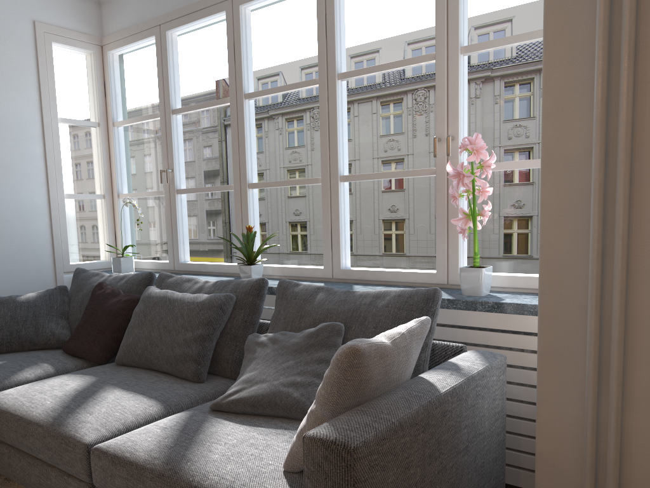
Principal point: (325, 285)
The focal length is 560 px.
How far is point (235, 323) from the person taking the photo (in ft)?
8.76

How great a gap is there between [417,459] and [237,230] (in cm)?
233

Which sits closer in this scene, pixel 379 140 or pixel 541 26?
pixel 541 26

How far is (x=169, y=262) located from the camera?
3969mm

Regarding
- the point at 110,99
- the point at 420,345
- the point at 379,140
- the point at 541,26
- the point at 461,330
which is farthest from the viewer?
the point at 379,140

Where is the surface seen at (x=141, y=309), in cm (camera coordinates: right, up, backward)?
(-95, -12, -290)

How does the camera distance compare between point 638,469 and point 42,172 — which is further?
point 42,172

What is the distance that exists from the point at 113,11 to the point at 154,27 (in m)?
0.52

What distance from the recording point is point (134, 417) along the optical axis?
2160mm

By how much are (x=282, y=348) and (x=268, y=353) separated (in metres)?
0.06

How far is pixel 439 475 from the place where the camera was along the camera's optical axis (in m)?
1.61

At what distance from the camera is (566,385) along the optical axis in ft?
4.96

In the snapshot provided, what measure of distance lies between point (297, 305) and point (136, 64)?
1171 inches

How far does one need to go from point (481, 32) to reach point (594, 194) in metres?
59.2

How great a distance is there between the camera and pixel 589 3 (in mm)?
1377

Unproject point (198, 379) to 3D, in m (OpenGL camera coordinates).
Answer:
(-0.57, -0.42, -2.53)

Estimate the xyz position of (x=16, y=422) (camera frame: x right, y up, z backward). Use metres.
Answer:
(-1.24, -0.55, -2.26)

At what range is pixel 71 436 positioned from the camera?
2.04 m

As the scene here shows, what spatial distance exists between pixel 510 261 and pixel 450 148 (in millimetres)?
55322

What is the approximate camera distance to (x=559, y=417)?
153 cm

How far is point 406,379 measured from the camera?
1771 mm

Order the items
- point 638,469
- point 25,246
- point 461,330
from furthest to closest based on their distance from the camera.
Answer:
point 25,246 → point 461,330 → point 638,469

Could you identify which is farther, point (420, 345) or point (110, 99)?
point (110, 99)
